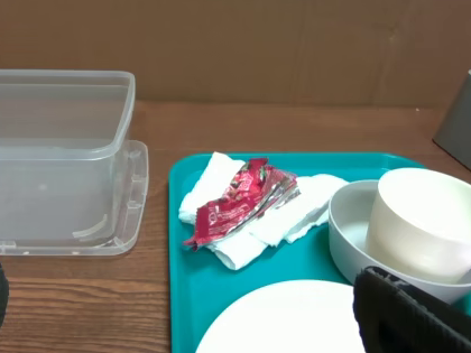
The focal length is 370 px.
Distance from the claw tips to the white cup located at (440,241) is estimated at 207 millimeters.
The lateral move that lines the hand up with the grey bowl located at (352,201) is 157 millimeters to the right.
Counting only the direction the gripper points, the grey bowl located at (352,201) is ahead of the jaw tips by 212 millimeters.
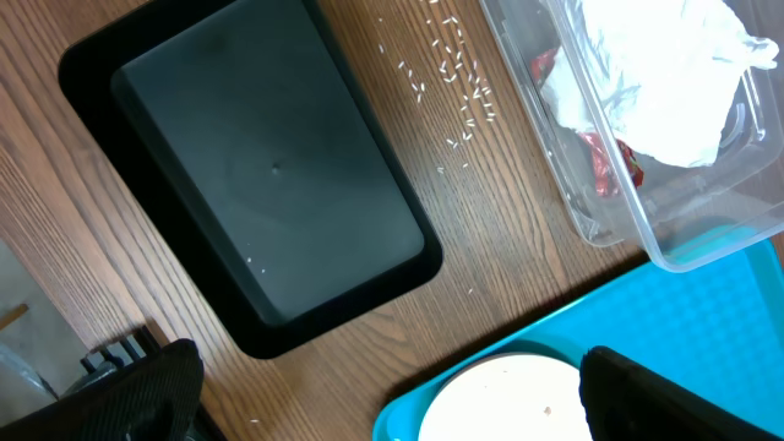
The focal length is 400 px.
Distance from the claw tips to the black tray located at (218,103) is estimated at 291 millimeters.
